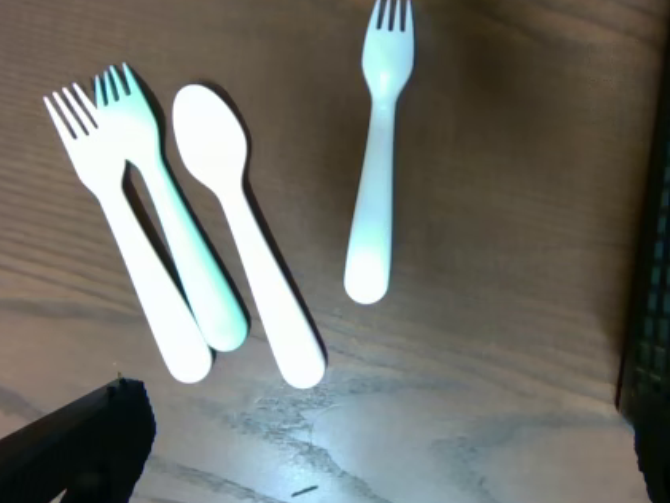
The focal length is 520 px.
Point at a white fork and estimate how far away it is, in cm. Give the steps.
Position in the image: (389, 48)
Edge pixels: (361, 303), (393, 4)
Apparent size = sqrt((393 - 361)^2 + (303 - 4)^2) = 301 px
Real size: about 15.8 cm
Distance = focal length * real size / apparent size = 520 * 15.8 / 301 = 27.3 cm
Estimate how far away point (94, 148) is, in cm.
26.0
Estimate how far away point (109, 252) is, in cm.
26.4
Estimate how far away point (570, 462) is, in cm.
25.6
